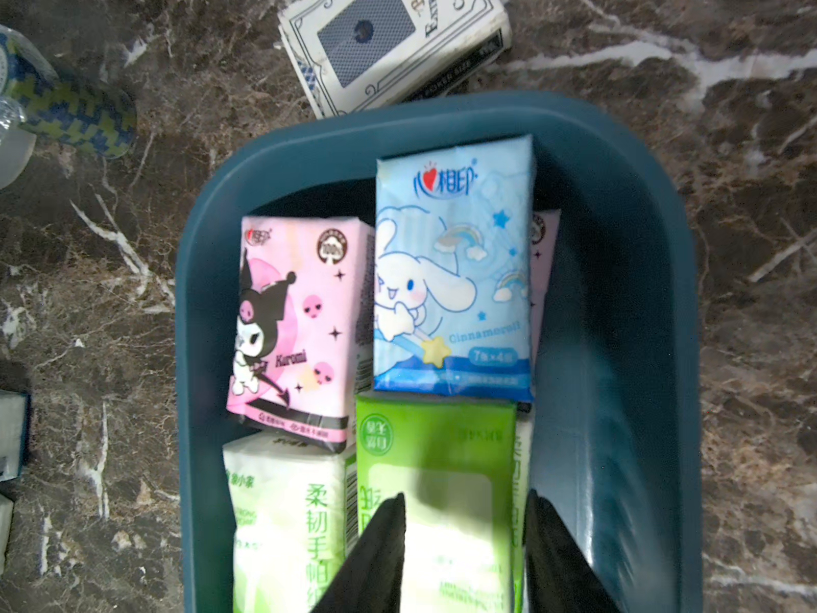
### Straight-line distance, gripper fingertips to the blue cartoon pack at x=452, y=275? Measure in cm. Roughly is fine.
6 cm

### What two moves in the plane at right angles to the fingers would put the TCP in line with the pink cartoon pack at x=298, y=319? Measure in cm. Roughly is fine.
left 6 cm, up 3 cm

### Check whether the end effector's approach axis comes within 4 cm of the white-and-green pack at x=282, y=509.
no

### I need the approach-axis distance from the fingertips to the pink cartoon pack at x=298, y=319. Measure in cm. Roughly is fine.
4 cm

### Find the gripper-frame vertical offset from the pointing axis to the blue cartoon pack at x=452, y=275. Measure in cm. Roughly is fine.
up 5 cm

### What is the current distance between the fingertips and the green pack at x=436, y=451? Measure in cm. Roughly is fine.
2 cm

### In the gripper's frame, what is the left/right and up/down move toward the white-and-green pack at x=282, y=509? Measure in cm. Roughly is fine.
left 6 cm, down 2 cm

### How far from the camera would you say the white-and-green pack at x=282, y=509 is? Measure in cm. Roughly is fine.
12 cm

